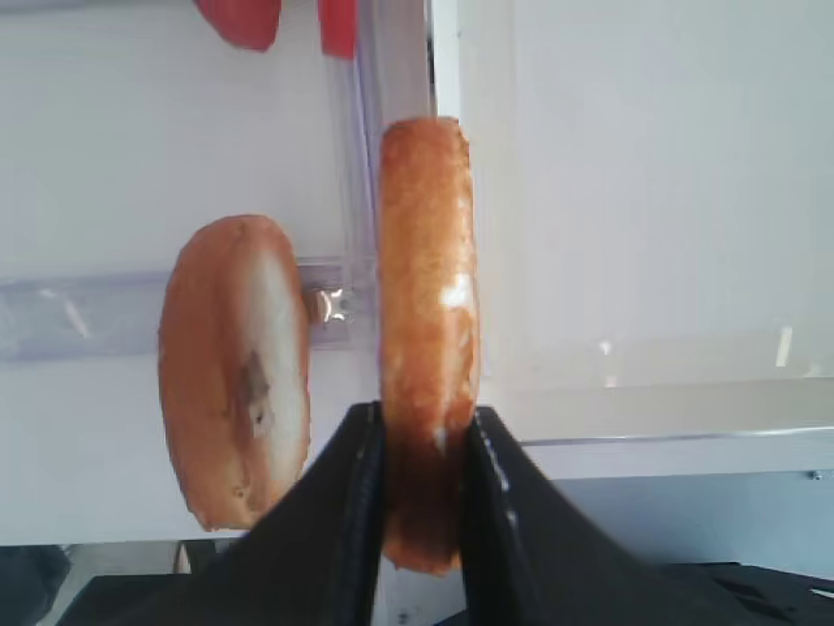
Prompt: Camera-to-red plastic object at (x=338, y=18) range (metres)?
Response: 0.155 m

